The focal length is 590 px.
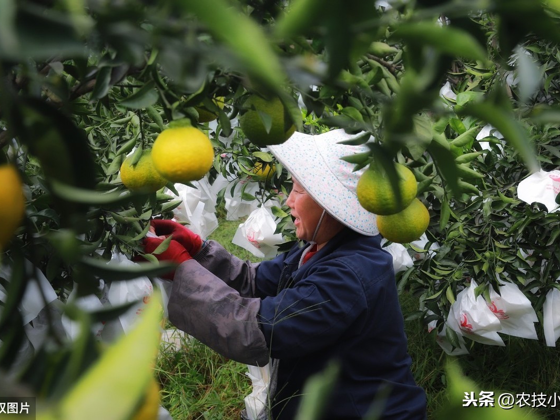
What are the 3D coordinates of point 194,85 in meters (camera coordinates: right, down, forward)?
(-0.05, -0.08, 0.37)

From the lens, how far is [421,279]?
6.00 feet

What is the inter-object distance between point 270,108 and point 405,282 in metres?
1.29

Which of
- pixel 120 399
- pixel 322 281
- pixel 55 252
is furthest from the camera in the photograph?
pixel 322 281

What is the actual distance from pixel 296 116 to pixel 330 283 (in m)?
0.77

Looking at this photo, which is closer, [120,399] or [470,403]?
[120,399]

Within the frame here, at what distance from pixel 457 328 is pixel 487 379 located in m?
0.31

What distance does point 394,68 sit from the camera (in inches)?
27.4

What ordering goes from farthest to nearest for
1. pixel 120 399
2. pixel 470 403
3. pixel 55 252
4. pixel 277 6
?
1. pixel 55 252
2. pixel 277 6
3. pixel 470 403
4. pixel 120 399

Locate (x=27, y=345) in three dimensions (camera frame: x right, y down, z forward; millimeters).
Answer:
(-487, 260, 1140)

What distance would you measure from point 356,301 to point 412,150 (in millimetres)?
675

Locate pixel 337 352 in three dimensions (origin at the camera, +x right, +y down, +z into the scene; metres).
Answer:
(0.13, 0.32, 1.32)

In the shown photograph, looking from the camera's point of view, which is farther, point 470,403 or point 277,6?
point 277,6

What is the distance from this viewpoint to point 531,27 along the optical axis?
313mm

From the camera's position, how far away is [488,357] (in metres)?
2.10

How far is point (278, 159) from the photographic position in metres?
1.32

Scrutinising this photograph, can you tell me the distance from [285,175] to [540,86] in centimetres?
88

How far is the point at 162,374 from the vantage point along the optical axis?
6.92 feet

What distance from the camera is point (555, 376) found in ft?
6.29

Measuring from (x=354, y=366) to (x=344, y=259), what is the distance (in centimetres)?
24

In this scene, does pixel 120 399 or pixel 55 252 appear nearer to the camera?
pixel 120 399

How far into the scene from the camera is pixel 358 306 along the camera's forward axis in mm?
1268

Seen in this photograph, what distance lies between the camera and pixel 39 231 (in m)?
1.01
